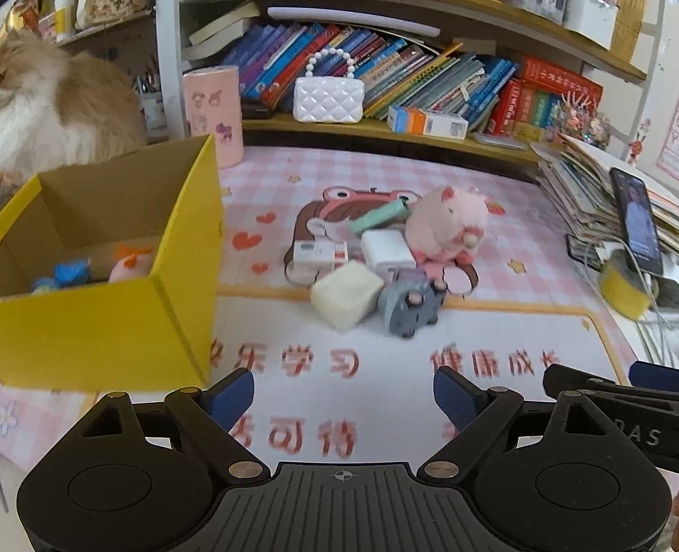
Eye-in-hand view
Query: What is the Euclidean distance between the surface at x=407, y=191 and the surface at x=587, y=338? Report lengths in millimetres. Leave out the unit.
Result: 319
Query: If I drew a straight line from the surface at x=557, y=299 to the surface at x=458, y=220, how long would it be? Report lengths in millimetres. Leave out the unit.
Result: 174
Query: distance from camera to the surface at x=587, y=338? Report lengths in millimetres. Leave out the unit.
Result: 289
